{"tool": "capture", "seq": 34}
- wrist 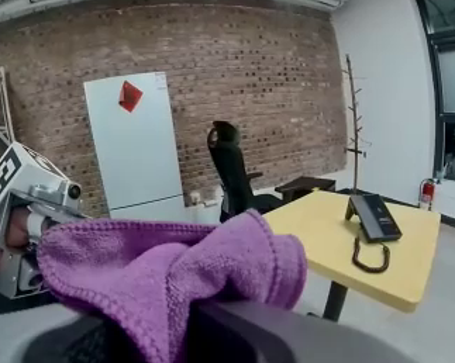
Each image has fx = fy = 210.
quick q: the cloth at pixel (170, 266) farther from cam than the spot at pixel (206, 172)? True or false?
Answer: False
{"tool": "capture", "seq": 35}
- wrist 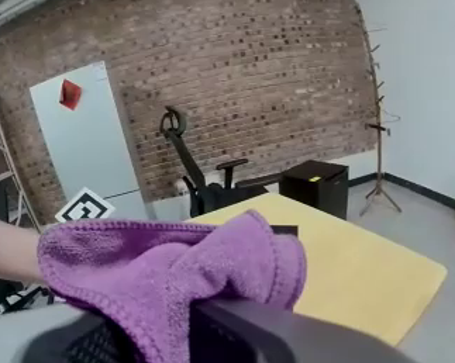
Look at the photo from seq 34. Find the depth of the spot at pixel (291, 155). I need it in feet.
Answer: 8.3 feet from the camera.
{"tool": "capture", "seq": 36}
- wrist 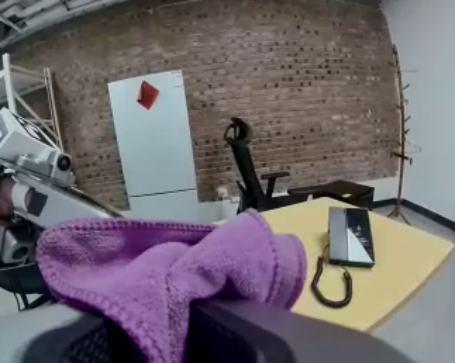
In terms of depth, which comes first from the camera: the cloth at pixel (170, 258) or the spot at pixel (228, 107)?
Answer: The cloth at pixel (170, 258) is closer.
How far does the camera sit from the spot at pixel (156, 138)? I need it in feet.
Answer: Somewhere near 4.4 feet.
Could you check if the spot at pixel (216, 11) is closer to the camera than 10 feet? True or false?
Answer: True
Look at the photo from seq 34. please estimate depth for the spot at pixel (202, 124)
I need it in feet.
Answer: It's about 6.5 feet away.
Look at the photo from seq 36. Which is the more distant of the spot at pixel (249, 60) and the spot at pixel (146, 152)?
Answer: The spot at pixel (249, 60), I'd say.
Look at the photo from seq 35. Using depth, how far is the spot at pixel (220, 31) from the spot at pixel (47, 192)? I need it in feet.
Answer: Straight line: 7.1 feet.
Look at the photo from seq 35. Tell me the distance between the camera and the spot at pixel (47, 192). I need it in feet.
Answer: Roughly 5.1 feet.
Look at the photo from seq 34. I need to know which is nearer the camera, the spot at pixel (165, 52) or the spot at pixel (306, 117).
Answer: Pretty sure it's the spot at pixel (165, 52).
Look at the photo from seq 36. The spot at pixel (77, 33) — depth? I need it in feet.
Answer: Somewhere near 4.9 feet.
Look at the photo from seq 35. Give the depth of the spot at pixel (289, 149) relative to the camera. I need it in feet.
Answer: Maybe 6.9 feet.
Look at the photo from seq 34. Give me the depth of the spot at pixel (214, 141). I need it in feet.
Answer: It's about 4.6 feet away.
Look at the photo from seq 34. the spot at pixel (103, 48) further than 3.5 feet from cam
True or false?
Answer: True
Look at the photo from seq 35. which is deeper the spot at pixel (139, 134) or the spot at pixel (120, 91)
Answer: The spot at pixel (139, 134).
